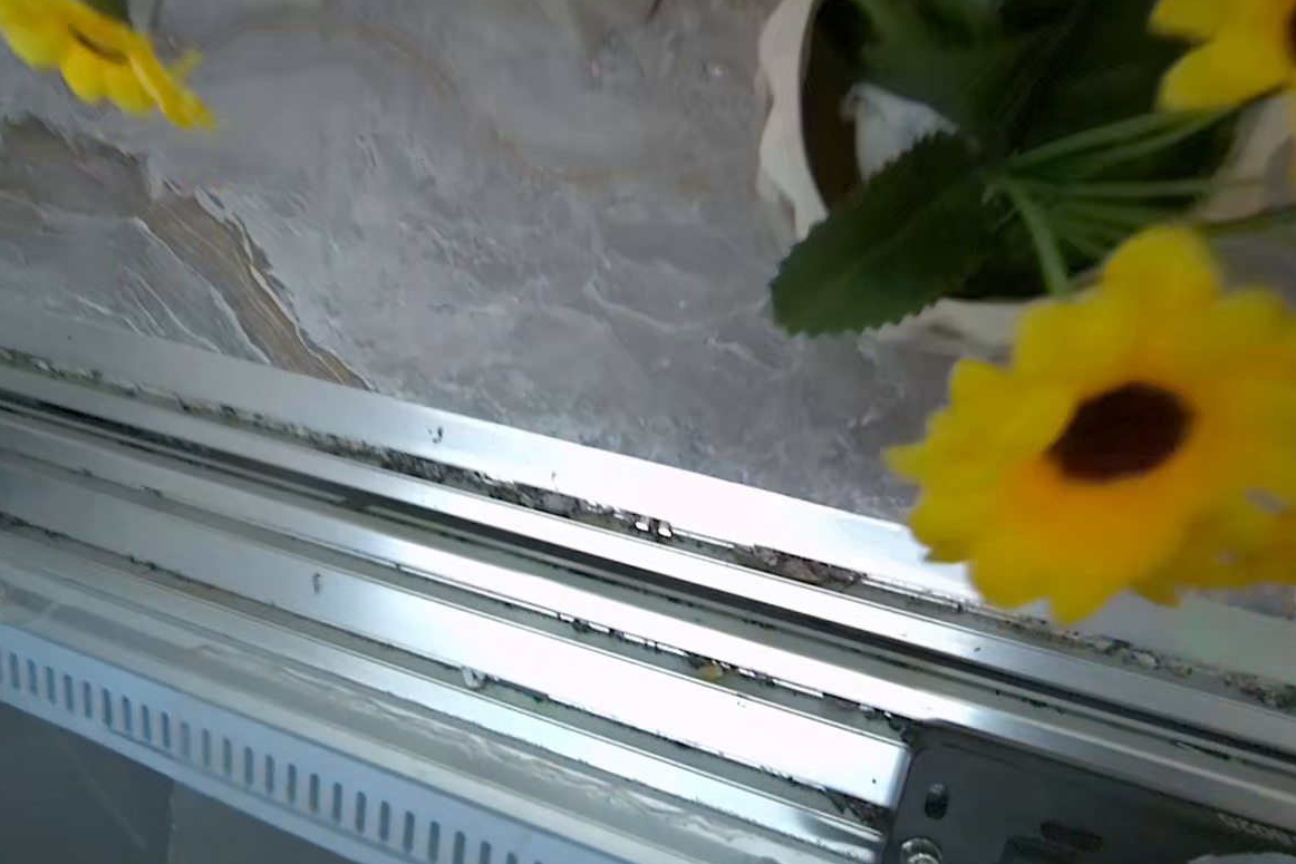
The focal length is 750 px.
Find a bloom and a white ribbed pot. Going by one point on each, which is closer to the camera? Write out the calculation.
Bloom: at (1163, 409), depth ≈ 6.9 cm
White ribbed pot: at (963, 326), depth ≈ 14.4 cm
Depths: 6.9 < 14.4
Closer: bloom
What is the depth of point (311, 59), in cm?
24.5
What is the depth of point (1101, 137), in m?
0.12
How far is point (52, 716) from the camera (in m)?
0.34
